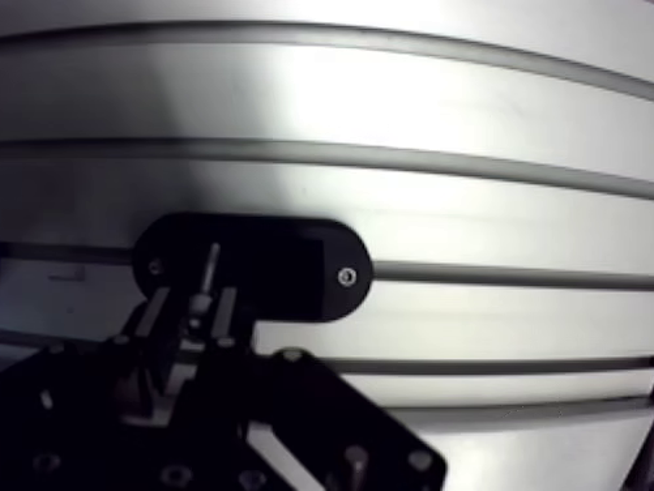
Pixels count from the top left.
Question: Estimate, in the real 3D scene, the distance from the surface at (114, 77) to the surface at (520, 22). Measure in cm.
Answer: 17.7 cm

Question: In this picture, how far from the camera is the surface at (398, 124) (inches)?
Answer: 8.0 in

